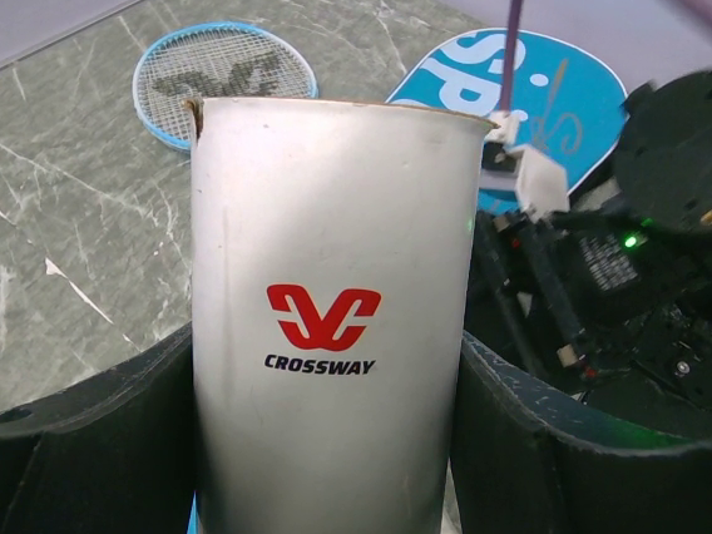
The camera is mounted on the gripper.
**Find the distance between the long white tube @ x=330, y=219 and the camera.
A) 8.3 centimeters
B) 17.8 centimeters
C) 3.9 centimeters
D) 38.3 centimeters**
A

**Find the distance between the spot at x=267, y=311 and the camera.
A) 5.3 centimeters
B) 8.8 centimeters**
B

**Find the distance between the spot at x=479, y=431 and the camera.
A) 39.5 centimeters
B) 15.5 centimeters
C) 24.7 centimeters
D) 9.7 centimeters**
D

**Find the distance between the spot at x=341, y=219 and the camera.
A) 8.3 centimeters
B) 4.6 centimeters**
A

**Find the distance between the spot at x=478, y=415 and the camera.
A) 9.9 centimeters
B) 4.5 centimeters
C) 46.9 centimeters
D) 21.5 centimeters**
A

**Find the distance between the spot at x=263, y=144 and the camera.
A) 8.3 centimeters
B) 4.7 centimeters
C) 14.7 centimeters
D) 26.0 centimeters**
A

